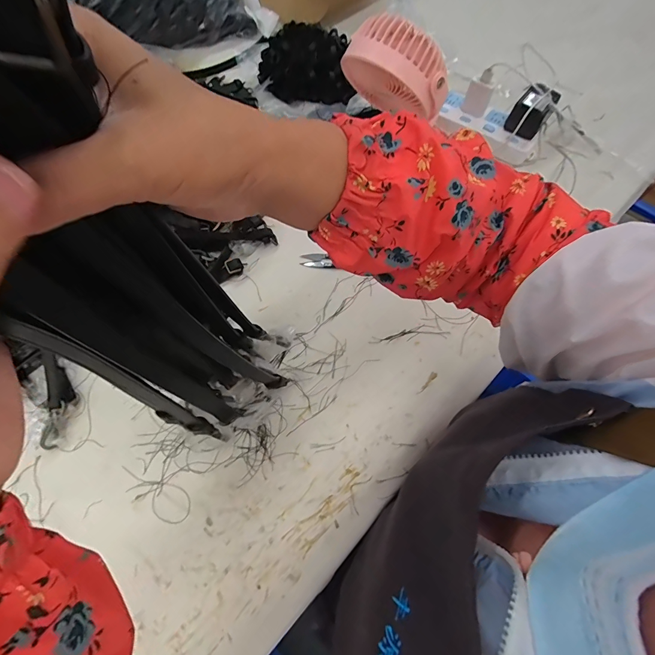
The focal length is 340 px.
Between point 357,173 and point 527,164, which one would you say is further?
point 527,164

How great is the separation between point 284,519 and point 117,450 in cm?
21.7

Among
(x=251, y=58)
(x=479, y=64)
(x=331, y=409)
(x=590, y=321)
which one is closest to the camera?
(x=590, y=321)

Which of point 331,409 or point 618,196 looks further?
point 618,196

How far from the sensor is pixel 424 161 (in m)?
0.184

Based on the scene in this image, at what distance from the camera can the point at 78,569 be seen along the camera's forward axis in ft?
0.479

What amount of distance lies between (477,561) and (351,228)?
0.692 ft

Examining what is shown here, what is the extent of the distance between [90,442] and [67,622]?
34.1 cm

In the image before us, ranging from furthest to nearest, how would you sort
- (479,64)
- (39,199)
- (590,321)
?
(479,64), (590,321), (39,199)

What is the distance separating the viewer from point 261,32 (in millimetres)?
644

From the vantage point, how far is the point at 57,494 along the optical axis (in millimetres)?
389

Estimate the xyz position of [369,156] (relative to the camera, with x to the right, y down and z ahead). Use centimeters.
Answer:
(2.2, -9.1, 18.2)

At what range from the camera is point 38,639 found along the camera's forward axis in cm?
11.9

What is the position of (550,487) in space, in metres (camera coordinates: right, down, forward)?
(0.127, 0.091, 0.195)

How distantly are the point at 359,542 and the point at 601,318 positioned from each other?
12.21 inches

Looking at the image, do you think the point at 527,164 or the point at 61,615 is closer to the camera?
the point at 61,615

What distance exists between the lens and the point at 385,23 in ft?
1.292

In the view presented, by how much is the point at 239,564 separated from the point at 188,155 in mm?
390

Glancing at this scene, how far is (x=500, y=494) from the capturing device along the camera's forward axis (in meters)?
0.213

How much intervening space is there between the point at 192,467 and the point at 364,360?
24.3 centimetres

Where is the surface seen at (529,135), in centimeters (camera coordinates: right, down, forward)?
(30.7, -29.2, 51.8)

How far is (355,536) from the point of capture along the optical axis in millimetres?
361

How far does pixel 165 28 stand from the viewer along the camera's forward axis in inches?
24.14
